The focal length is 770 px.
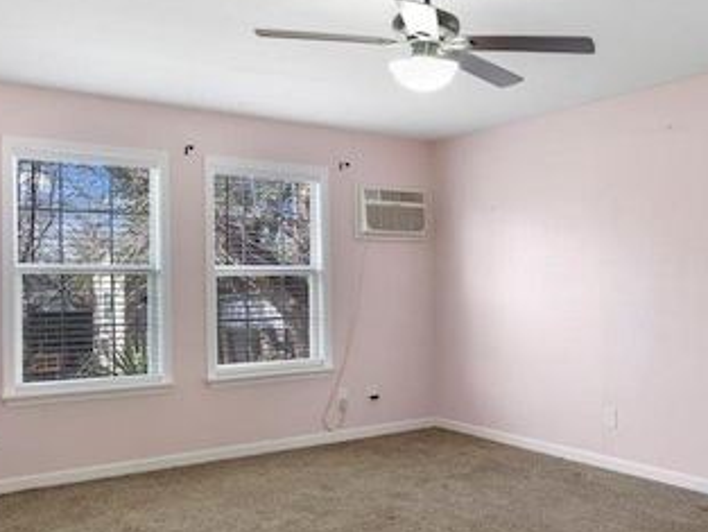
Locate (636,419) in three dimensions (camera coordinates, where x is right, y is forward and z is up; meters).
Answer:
(1.80, 4.66, -0.98)

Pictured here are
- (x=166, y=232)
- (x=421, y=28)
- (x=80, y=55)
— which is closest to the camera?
(x=421, y=28)

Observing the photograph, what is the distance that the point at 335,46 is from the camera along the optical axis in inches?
155

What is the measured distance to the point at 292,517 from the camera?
407cm

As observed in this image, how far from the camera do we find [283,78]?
4584 mm

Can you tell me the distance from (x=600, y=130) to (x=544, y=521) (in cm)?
258

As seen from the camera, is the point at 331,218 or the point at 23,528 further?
the point at 331,218

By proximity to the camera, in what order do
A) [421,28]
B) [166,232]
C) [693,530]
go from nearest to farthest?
[421,28] < [693,530] < [166,232]

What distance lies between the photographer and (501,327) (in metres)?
5.78

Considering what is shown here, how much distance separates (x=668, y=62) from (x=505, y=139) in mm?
1772

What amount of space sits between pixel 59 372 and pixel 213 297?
108 cm

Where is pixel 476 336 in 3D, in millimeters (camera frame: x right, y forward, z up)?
(982, 6025, -562)

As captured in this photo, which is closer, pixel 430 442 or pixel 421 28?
pixel 421 28

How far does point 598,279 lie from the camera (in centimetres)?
496

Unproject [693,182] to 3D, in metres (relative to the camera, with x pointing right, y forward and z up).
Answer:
(2.00, 4.36, 0.49)

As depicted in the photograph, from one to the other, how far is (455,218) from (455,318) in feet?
2.68

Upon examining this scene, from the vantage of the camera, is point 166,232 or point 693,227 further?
point 166,232

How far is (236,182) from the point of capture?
5694 millimetres

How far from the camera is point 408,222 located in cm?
633

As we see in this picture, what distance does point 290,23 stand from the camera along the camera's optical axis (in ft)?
12.0

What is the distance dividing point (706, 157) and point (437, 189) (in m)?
2.57

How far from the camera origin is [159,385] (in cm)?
523

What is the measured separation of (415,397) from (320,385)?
35.9 inches
